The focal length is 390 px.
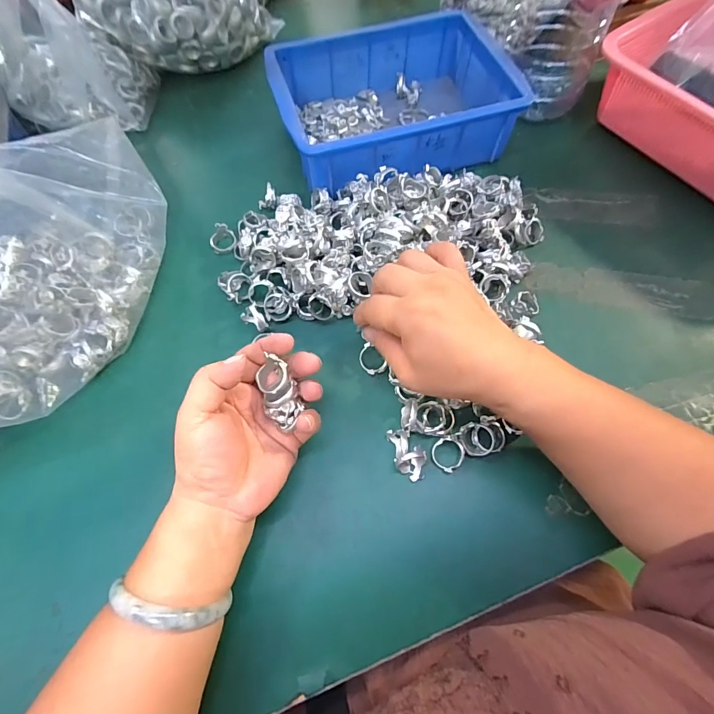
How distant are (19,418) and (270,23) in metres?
0.580

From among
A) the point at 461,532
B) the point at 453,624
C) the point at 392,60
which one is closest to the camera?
the point at 453,624

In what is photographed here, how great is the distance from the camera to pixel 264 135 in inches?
18.72

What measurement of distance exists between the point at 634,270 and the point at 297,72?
1.385ft

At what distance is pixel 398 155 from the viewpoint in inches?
15.58

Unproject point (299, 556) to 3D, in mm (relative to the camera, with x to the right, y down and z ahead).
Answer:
(-41, 142, 275)

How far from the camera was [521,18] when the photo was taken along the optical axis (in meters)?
0.453

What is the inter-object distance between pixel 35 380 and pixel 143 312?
0.323ft

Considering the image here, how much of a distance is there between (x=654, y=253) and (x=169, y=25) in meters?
0.568

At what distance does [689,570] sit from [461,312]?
197 mm

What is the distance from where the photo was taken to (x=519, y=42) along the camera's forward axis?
472mm

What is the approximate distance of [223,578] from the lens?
23.0 centimetres

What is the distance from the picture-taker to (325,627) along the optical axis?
260 millimetres

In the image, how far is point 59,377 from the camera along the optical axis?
0.317 meters

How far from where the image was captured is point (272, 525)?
280mm

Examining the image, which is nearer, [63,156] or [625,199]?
[63,156]

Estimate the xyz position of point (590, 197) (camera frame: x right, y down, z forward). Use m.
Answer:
(0.255, -0.174, 0.422)

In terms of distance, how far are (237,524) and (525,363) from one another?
20.3cm

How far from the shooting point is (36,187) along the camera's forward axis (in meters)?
0.338

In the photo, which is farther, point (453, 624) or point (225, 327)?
point (225, 327)

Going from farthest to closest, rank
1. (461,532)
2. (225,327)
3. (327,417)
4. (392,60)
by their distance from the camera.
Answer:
(392,60) → (225,327) → (327,417) → (461,532)

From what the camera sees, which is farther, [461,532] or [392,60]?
[392,60]

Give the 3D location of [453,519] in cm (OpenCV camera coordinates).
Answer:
(7.3, 12.3, 29.2)
